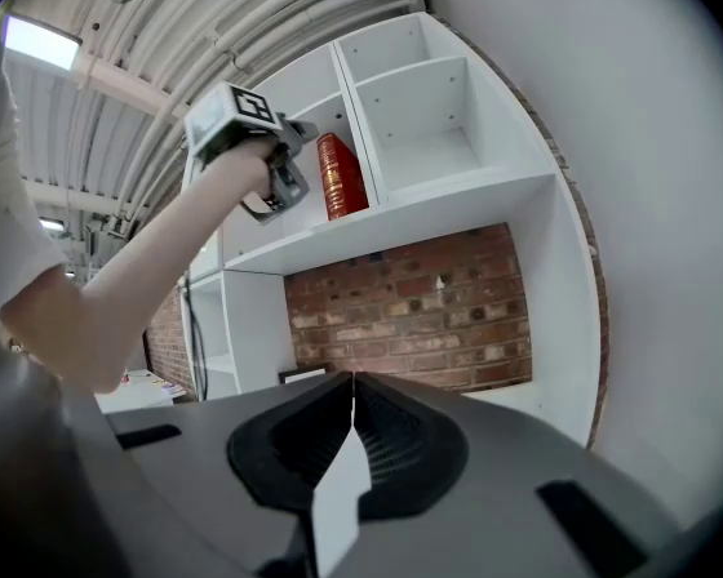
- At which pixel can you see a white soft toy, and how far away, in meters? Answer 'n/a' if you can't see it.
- n/a
- At which pixel can you see the book, and how far away, in meters? Answer 'n/a' if you can't see it.
- (340,176), 0.389 meters
- How long would a straight line from pixel (506,332) to pixel (295,118) be? [meters]
- 0.782 meters
- which is deeper pixel (293,409) or pixel (369,337)
- Pixel (369,337)
